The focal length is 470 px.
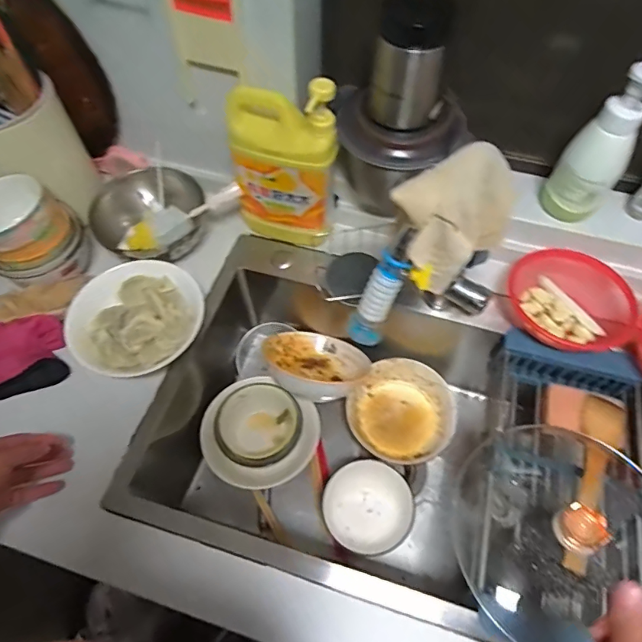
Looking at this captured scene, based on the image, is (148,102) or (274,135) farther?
(148,102)

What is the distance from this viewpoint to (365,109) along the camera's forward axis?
613 mm

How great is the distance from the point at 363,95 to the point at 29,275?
1.652 feet

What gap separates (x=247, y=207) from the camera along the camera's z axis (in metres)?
0.721

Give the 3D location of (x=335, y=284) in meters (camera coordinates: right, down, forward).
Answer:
(0.018, -0.046, 0.590)

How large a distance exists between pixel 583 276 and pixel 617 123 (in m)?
0.212

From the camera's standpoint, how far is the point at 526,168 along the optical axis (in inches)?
26.57

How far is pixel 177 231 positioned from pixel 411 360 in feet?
1.400

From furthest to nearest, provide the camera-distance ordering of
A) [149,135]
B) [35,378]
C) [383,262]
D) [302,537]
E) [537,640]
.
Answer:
1. [149,135]
2. [302,537]
3. [35,378]
4. [537,640]
5. [383,262]

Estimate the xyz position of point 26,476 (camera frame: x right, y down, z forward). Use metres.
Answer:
(-0.331, 0.174, 0.527)

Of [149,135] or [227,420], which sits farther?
[149,135]

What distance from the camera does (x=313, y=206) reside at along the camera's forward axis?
2.201ft

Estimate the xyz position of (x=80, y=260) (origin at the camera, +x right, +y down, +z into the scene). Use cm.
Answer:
(-34.0, -8.5, 66.1)

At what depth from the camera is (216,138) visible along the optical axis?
0.836m

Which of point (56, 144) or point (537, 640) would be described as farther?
point (56, 144)

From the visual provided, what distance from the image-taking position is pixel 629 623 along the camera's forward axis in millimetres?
332

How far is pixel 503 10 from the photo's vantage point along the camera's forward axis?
73.6cm

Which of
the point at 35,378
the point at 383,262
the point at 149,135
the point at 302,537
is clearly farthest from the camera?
the point at 149,135

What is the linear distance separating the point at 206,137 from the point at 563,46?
0.646m

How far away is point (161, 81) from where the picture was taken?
66.7 cm

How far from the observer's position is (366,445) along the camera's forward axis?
735 mm

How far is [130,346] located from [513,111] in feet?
2.657

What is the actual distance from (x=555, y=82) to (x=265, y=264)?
2.114ft
